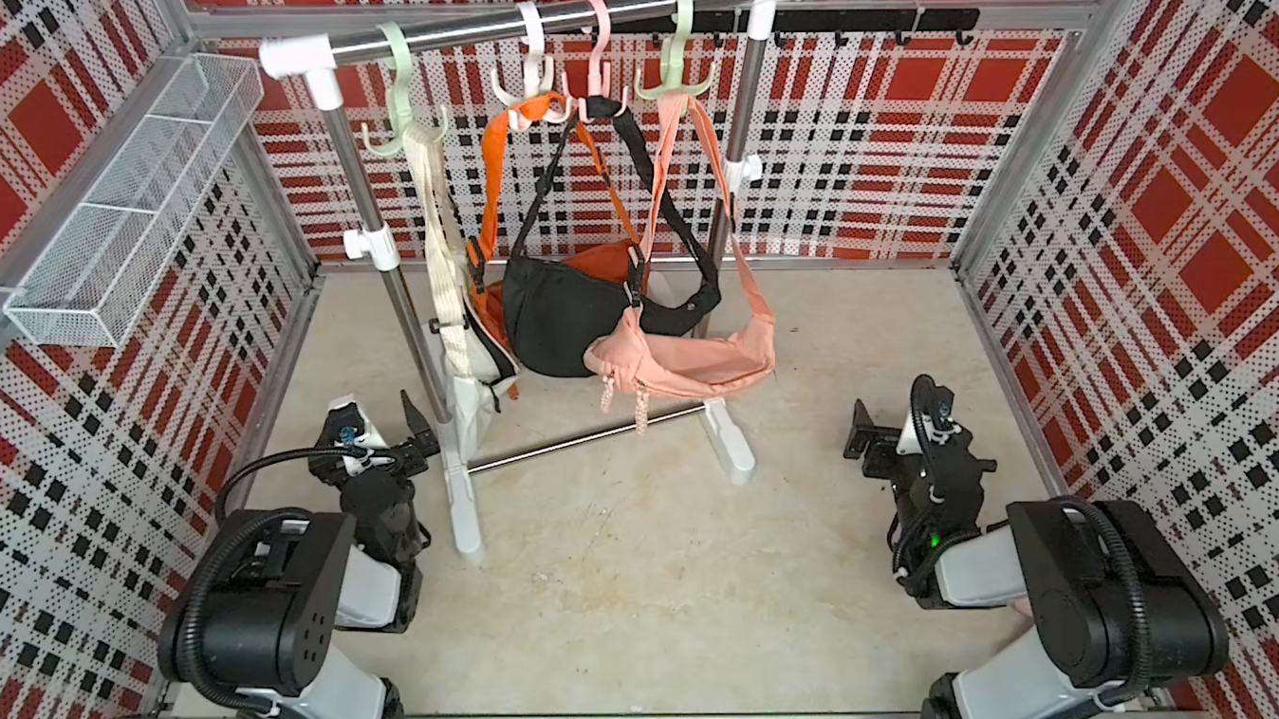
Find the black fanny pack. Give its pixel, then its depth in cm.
(554, 315), 83.4 cm
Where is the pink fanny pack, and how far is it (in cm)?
(641, 358), 80.1 cm
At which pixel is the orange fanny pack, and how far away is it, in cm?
(491, 293), 82.9 cm
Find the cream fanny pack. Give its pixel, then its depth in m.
(470, 361), 0.741 m
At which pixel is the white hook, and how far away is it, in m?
(536, 74), 0.647 m
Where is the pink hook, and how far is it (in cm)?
(600, 82), 64.9 cm
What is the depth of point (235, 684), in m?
0.46
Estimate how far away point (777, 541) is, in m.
0.93
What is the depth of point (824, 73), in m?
1.00
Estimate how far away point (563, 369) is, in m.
0.91
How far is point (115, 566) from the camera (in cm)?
79.5
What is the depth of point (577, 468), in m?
0.98
